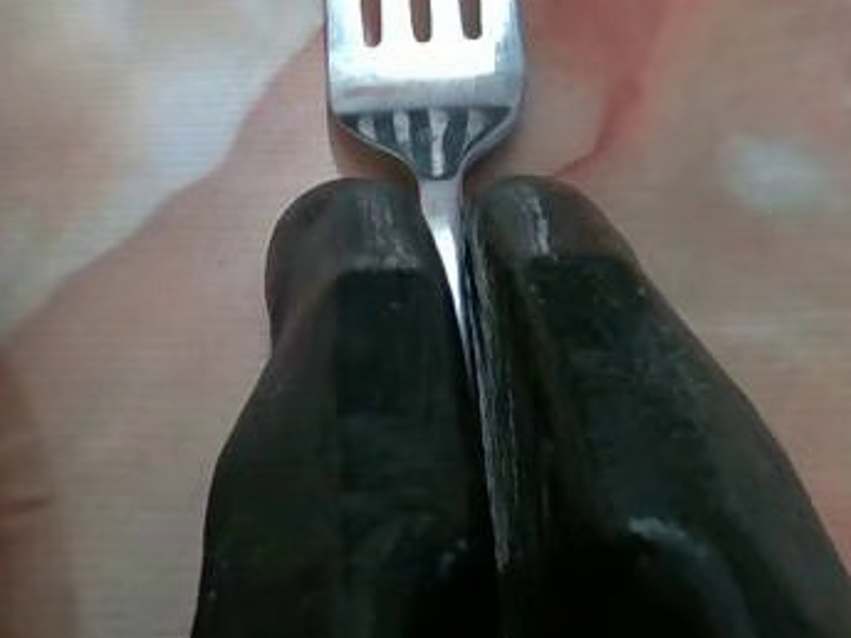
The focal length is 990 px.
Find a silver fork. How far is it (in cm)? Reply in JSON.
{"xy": [436, 102], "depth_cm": 11.0}
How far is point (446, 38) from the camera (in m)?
0.112
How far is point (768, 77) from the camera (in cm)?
12.5
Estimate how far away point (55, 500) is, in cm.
9.6
